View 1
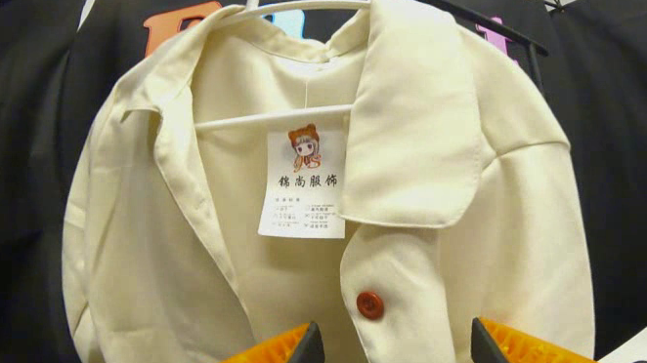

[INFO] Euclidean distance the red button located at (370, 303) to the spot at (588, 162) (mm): 1319
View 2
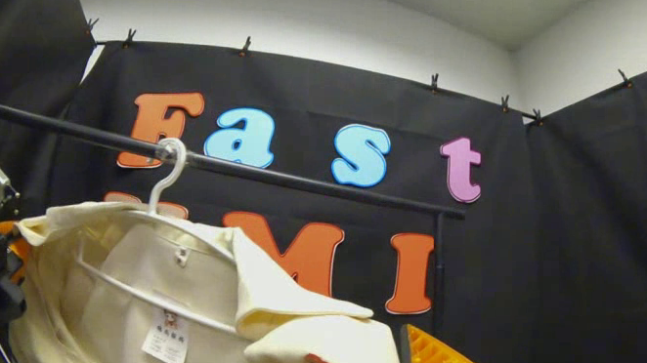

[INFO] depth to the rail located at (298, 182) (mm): 404
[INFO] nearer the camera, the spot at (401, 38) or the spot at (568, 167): spot at (568, 167)
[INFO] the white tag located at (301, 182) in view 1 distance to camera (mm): 188
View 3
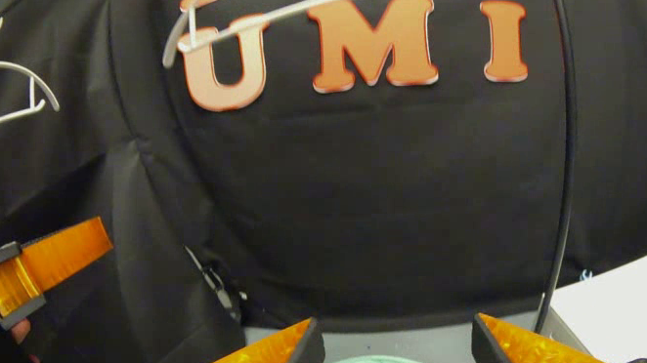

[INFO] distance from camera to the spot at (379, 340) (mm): 1021
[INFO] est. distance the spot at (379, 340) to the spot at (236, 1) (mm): 1411
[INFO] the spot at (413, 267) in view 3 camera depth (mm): 965
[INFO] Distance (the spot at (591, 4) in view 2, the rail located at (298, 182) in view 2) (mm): 2555
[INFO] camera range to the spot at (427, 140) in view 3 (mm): 845
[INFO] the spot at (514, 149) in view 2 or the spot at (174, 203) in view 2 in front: spot at (174, 203) in view 2
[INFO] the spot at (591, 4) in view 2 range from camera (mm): 1266
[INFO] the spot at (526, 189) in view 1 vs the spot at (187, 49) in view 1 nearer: spot at (526, 189) in view 1
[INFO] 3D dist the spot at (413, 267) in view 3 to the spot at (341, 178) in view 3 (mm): 416
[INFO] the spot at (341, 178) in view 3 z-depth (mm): 913
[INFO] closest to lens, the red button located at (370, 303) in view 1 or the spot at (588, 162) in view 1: red button located at (370, 303) in view 1
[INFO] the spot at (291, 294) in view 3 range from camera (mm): 1097
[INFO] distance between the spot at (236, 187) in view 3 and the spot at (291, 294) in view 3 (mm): 487
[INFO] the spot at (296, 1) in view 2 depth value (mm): 1813
